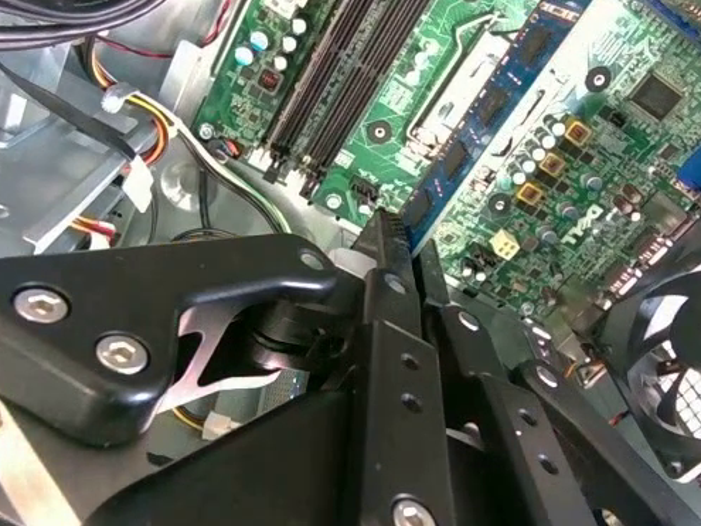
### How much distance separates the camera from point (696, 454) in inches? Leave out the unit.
7.7

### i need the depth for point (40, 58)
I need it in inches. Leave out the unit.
8.4

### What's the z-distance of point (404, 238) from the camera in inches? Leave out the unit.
6.3

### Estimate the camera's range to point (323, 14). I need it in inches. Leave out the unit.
9.9

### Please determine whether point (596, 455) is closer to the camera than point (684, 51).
yes

